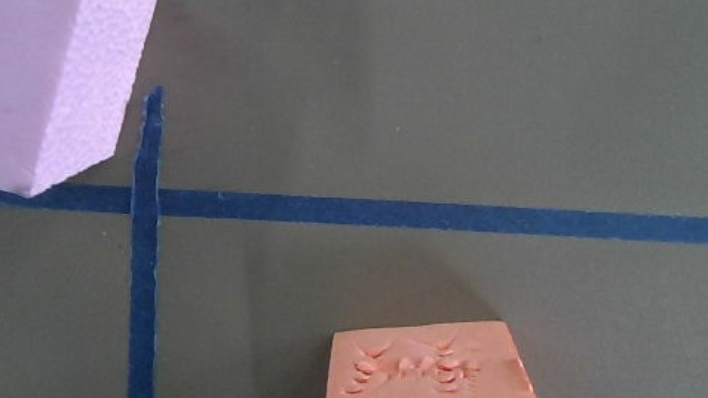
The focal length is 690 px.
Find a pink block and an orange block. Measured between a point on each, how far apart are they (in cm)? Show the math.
Pink block: at (21, 79), depth: about 17.7 cm
Orange block: at (432, 392), depth: about 20.4 cm
Gap across the image: about 14.1 cm
Depth gap = 20.4 - 17.7 = 2.7 cm
Straight-line distance = sqrt(gap across the image^2 + depth gap^2) = sqrt(14.1^2 + 2.7^2) = 14.4 cm
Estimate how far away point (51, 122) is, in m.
0.18
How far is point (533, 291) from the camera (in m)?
0.25
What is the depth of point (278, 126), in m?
0.24
